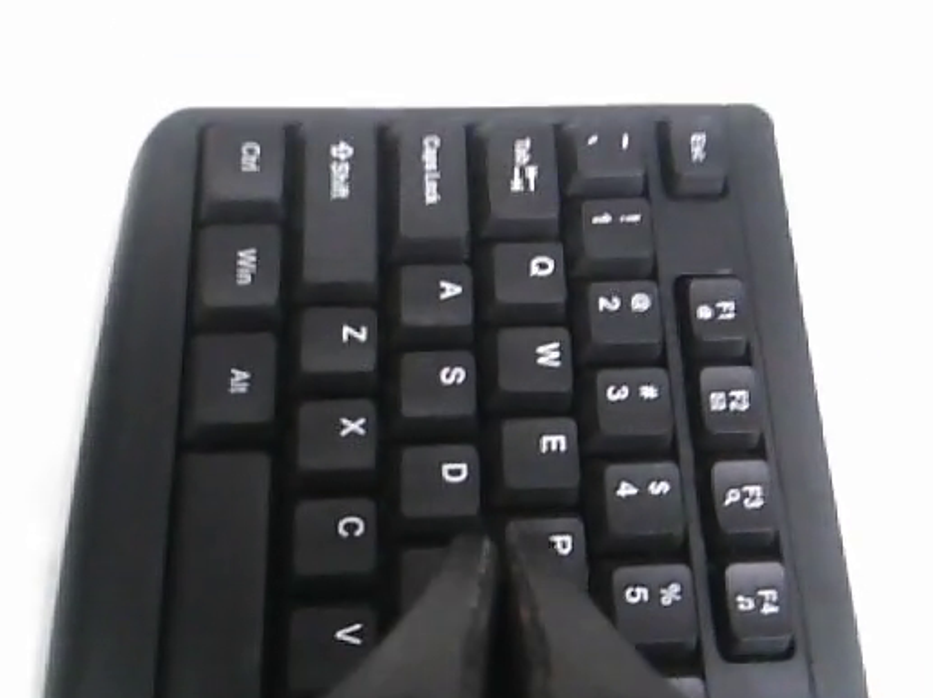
fingertips to the keyboard @ (396, 332) under 170 millimetres?
=> yes
Sideways, where's the key @ (340, 152) compared to the fingertips?
=> 32 millimetres left.
tcp to the key @ (340, 152) along the approach axis, how far
=> Around 92 millimetres to go.
Which way, up or down in its own camera frame, should the end effector shift to point directly at the key @ (340, 152)?
=> It has to go up to point at the key @ (340, 152).
